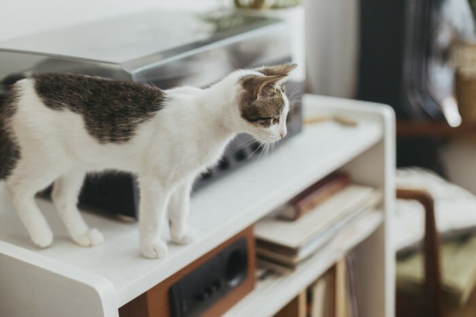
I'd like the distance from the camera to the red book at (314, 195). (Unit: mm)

Approximately 1955 millimetres.

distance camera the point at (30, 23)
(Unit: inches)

Approximately 72.8 inches.

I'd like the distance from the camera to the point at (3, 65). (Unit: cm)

Approximately 160.7 centimetres.

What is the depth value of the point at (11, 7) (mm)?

Approximately 1804 millimetres.

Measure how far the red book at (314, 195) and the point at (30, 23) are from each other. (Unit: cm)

Approximately 67.9 centimetres.

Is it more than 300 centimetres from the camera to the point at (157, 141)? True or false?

False.

